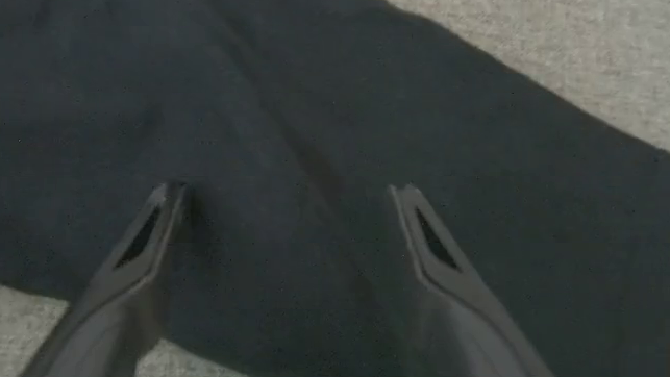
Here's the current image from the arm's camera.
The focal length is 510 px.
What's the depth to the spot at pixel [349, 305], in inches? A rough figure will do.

4 inches

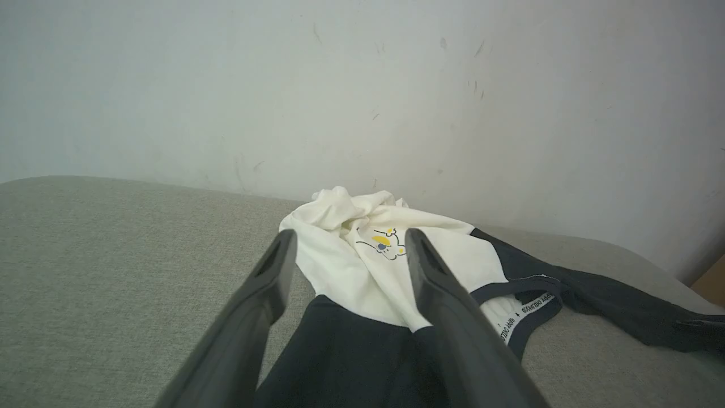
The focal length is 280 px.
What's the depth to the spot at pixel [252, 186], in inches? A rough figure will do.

21 inches

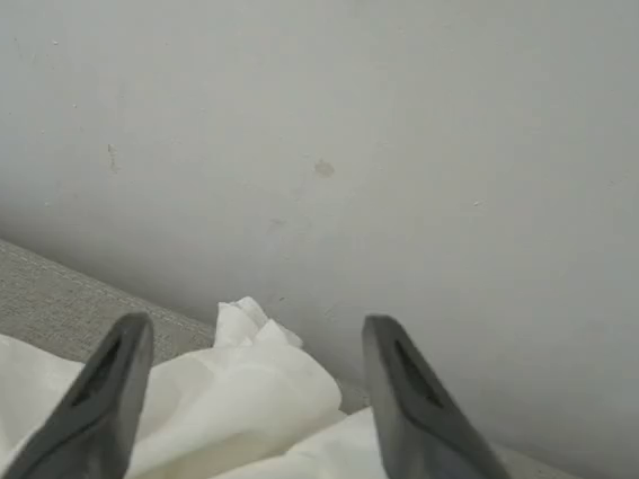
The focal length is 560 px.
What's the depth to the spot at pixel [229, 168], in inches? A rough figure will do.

10 inches

